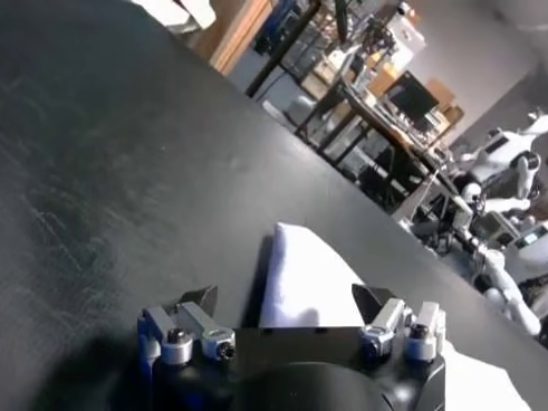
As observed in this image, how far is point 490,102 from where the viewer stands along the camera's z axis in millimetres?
6237

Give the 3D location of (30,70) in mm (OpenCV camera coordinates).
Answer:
(-171, -94, 255)

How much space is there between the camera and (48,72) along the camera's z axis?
26.8 cm

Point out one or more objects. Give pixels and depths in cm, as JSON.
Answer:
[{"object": "shirt", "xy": [308, 285], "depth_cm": 27.4}]

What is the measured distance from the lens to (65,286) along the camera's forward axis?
167mm

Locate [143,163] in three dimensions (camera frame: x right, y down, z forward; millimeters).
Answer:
(-97, -31, 270)

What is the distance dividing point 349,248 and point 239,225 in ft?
0.568

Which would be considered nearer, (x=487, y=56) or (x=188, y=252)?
(x=188, y=252)

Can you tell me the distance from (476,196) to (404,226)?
1.759ft

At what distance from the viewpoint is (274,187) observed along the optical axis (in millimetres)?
403

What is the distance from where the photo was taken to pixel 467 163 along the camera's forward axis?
9.425 ft

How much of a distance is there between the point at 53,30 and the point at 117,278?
0.824ft

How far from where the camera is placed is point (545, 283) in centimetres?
173.4

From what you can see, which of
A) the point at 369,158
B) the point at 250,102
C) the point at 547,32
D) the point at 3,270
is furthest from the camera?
the point at 547,32

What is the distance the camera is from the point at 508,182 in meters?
2.693

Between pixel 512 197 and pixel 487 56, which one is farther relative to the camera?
pixel 487 56

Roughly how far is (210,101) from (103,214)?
0.901 ft

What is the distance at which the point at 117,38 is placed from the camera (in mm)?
396
